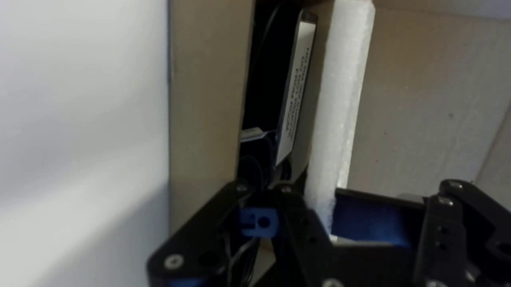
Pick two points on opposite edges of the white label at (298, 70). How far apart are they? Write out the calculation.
Actual size ≈ 10.1 cm
Edges: (283, 159), (307, 22)
Apparent size = √((307 − 283)² + (159 − 22)²) = 139 px
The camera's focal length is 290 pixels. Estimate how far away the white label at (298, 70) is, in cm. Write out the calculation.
Depth = focal length × actual size ÷ apparent size = 290 × 10.1 ÷ 139 = 21.1 cm
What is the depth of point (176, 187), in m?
0.164
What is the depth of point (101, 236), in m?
0.125
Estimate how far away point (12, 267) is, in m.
0.093
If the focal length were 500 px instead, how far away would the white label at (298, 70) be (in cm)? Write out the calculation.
Depth = focal length × actual size ÷ apparent size = 500 × 10.1 ÷ 139 = 36.3 cm
